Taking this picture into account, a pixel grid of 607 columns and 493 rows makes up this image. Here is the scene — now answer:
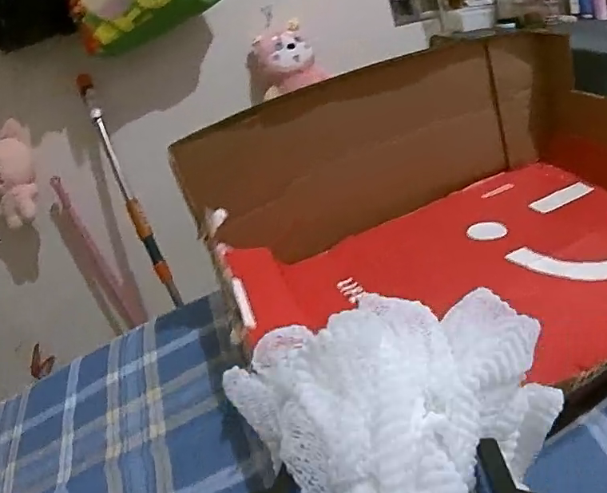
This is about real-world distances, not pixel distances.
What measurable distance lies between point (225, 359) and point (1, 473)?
0.223 metres

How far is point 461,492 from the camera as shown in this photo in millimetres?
90

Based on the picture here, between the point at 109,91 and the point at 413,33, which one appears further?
the point at 413,33

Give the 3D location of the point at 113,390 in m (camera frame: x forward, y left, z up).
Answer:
(0.357, 0.154, -0.107)

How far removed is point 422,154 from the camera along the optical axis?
41.5 centimetres

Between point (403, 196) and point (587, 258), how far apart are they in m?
0.172

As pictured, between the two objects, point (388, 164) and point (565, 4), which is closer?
point (388, 164)

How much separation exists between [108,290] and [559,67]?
123.2cm

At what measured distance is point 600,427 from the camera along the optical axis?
181 mm

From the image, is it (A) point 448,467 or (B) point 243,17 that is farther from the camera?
(B) point 243,17

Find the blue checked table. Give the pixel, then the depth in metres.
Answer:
(73,478), 0.285 metres

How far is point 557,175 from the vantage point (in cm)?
42.1

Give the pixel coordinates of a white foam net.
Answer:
(392, 422)

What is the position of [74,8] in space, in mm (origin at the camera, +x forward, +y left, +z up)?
(876, 501, 518)

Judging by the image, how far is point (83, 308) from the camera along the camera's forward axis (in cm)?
130.2

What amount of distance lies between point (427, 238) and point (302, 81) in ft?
2.922

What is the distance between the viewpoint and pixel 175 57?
114.5 centimetres

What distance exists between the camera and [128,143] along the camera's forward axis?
1.189 metres

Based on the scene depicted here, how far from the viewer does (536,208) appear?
1.246 feet

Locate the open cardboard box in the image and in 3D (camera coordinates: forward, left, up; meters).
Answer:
[360,159], at (0.401, -0.045, 0.073)
